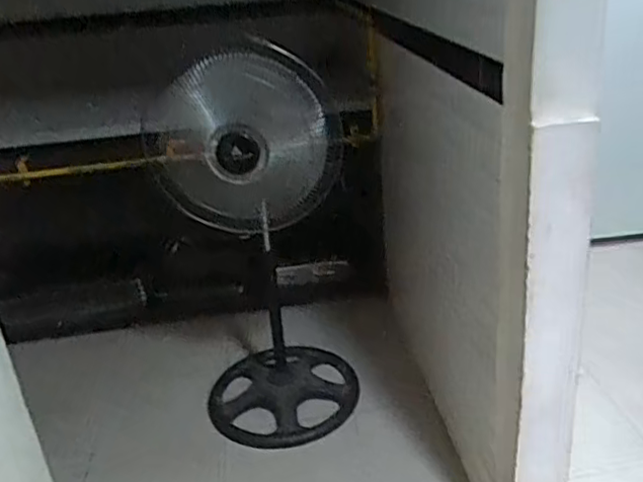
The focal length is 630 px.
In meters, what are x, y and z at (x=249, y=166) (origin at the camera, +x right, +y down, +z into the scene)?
(-0.177, -0.184, 1.574)

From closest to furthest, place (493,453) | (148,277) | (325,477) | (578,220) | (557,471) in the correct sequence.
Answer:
1. (578,220)
2. (557,471)
3. (493,453)
4. (325,477)
5. (148,277)

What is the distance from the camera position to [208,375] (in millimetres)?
2035

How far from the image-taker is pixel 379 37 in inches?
71.83

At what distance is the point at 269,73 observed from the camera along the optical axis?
57.17 inches

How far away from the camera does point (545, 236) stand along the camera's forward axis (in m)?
1.104

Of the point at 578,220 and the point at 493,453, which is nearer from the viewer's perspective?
the point at 578,220

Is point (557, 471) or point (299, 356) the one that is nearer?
point (557, 471)

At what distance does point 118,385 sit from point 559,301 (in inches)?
56.30

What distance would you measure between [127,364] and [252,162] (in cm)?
89.6

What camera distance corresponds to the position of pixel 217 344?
2.250 metres

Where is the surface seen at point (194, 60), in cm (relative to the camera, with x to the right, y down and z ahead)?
(-28.1, -40.3, 142.6)

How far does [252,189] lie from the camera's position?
1.651 m

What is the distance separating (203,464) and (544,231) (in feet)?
4.380

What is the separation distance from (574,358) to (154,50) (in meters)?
1.122

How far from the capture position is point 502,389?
1.479 metres

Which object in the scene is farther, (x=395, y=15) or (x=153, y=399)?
(x=153, y=399)

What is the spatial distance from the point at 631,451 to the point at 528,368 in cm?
74.0

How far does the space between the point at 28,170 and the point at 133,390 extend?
2.668 feet

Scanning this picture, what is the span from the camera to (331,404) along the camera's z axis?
6.490ft

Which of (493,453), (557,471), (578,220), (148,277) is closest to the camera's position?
(578,220)

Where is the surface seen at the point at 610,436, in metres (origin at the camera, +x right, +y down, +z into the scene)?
(0.802, 0.544, 1.729)

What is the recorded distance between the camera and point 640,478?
1.695 meters
